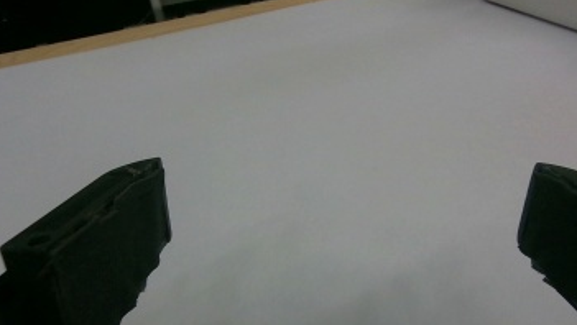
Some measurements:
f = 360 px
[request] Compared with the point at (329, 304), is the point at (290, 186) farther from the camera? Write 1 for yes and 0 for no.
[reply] 1
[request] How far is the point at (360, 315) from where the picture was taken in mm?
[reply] 150 millimeters
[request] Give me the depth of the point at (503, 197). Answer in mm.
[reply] 195 millimeters
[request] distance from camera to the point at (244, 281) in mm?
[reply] 165 millimeters
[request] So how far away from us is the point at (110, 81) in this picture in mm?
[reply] 309 millimeters
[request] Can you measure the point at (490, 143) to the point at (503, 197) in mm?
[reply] 49 millimeters
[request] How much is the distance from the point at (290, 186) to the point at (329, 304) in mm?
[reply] 74 millimeters
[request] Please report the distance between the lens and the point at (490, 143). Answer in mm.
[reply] 229 millimeters
